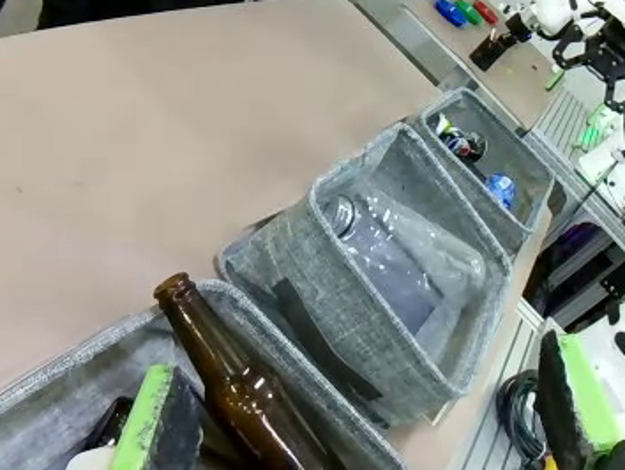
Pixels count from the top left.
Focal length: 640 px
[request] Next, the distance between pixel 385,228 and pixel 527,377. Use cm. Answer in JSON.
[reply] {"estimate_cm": 39.4}
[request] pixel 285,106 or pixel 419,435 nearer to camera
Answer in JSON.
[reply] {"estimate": "pixel 419,435"}
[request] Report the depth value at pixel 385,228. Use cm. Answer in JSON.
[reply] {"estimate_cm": 76.1}
